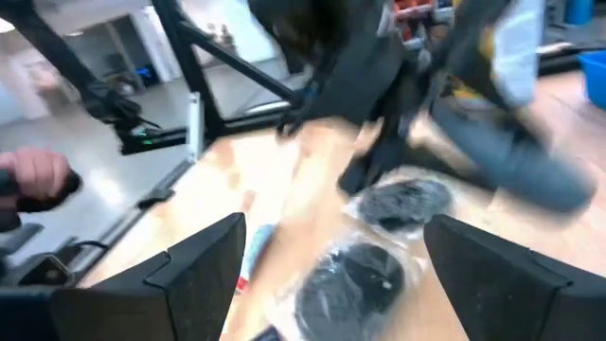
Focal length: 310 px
1. what depth is point (387, 318) at
Use m.
0.222 metres.
2. Could you estimate how much farther point (163, 178) is from the camera than point (172, 324), in m?
0.512 metres.
3. Could you figure out which of point (317, 197) and point (472, 135) is farther away?
Point (317, 197).
